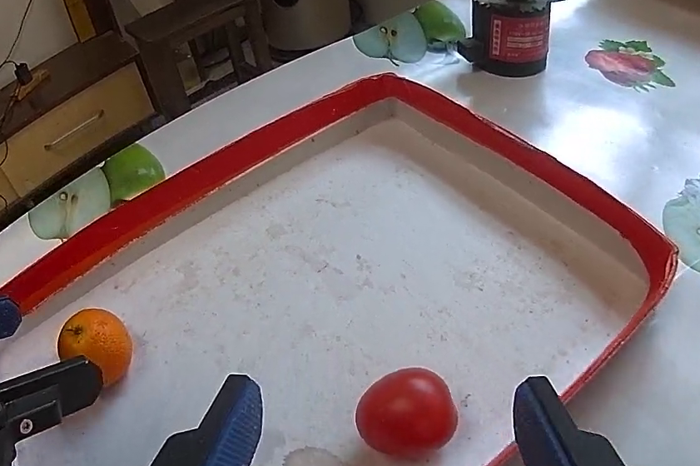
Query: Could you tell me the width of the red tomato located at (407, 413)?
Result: 3.4 cm.
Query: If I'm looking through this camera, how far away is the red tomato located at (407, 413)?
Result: 16.3 cm.
